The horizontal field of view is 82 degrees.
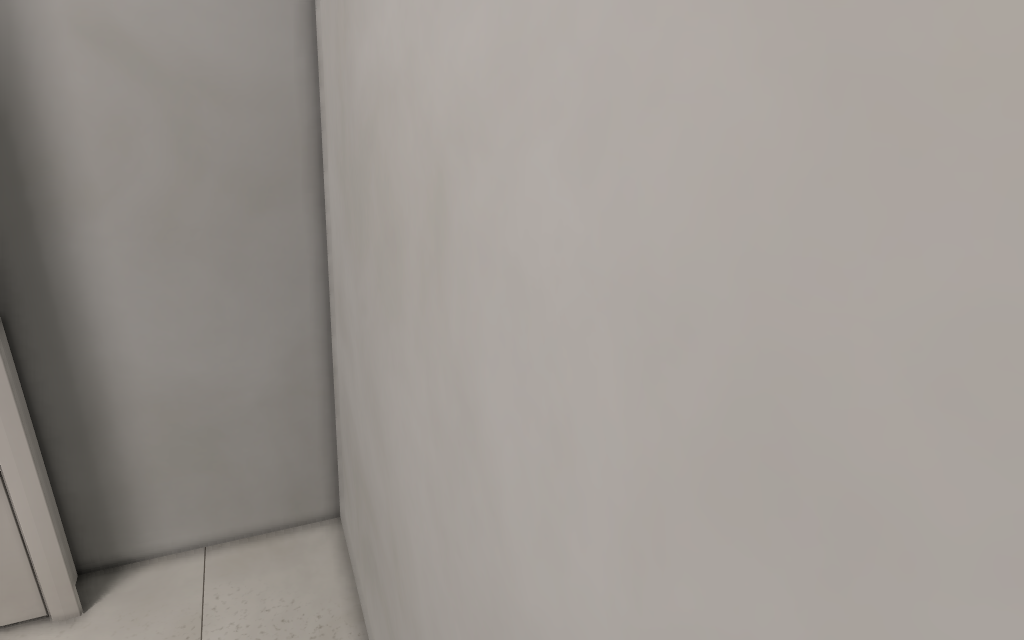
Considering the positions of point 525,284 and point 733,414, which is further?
point 525,284

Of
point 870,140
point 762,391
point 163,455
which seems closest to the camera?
point 870,140

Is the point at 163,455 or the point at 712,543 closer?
the point at 712,543

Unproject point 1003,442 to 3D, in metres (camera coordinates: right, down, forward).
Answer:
(0.111, 0.028, 0.132)

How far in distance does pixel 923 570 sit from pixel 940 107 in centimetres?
11.6

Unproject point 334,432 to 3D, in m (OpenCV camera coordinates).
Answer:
(-0.438, 0.277, 1.445)

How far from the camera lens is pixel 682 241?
22.4 centimetres

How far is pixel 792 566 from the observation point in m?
0.190

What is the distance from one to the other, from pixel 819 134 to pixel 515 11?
0.225 m

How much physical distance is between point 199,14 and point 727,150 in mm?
1115

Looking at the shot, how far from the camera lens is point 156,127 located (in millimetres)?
1047

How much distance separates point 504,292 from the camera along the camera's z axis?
0.388m

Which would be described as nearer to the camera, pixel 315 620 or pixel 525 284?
pixel 525 284

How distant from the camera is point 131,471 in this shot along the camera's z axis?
128.0 cm

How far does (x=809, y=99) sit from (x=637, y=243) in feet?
0.304

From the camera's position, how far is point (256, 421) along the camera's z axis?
4.430 ft

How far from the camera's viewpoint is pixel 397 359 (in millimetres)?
714

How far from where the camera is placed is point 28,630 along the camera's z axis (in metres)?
1.198

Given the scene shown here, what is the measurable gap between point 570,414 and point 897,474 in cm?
17.9

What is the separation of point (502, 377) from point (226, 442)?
1.163 m

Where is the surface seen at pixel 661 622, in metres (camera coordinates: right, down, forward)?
(0.066, 0.134, 0.260)

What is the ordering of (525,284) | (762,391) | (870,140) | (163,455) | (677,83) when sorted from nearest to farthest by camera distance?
1. (870,140)
2. (762,391)
3. (677,83)
4. (525,284)
5. (163,455)

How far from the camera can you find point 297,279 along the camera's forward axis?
1257mm
